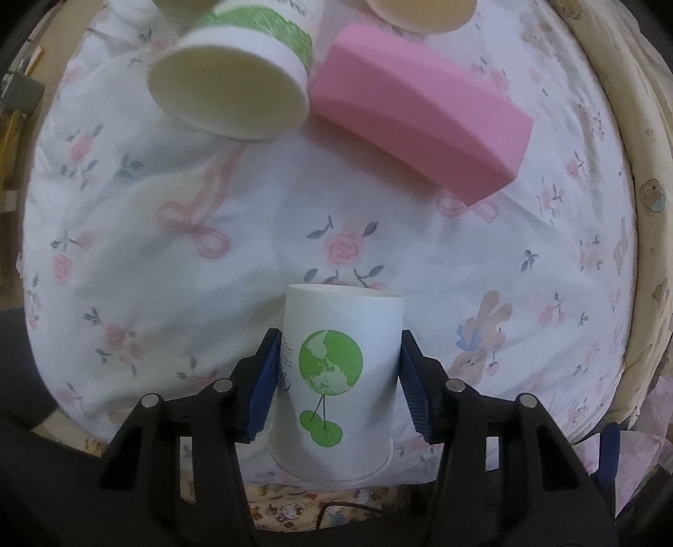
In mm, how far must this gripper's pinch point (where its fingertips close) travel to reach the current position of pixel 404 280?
53

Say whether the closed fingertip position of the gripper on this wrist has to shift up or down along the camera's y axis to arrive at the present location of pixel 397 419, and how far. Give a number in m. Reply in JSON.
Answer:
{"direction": "down", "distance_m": 0.073}

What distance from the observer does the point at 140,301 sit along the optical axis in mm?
121

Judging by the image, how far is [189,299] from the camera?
128 millimetres

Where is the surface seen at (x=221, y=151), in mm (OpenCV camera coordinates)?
(-64, -65, 121)

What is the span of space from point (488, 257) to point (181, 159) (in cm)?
20.3

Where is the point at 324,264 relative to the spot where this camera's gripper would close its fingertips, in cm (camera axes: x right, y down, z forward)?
(-0.7, -3.8, 1.2)

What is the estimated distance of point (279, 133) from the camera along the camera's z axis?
0.11 meters

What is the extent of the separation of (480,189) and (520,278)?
4.00 inches

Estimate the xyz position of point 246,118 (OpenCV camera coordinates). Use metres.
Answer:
(-0.043, -0.071, 0.101)

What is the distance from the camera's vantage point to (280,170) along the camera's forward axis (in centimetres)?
12.9

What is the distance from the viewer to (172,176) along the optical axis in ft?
0.39

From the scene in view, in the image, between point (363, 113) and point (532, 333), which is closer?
point (363, 113)

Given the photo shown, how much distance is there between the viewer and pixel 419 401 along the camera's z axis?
0.08 meters

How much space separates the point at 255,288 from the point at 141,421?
9.3 cm

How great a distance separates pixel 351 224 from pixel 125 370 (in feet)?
0.59

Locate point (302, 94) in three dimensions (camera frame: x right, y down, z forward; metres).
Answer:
(-0.013, -0.066, 0.080)

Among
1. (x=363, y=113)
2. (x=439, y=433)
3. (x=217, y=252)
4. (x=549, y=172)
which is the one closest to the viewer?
(x=439, y=433)

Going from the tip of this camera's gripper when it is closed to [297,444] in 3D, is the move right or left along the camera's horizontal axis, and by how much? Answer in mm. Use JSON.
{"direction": "left", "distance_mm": 17}

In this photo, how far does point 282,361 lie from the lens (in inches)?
3.97

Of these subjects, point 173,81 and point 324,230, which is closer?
point 173,81

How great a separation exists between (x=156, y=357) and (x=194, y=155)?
12.4cm

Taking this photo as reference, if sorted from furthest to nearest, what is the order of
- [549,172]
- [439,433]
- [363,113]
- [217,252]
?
[549,172] > [217,252] > [363,113] > [439,433]

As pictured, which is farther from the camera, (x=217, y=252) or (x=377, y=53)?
(x=217, y=252)

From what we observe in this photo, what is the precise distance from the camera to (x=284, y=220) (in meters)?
0.13

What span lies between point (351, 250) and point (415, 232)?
0.04 meters

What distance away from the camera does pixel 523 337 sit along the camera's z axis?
0.570ft
